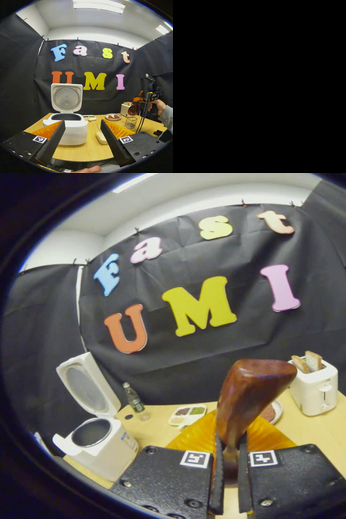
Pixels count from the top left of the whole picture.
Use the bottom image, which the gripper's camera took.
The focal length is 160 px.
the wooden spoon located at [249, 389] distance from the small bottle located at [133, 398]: 68.9 cm
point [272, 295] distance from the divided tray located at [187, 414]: 78.8 cm
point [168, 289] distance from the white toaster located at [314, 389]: 87.9 cm
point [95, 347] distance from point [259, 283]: 108.9 cm
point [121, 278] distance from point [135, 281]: 11.3 cm
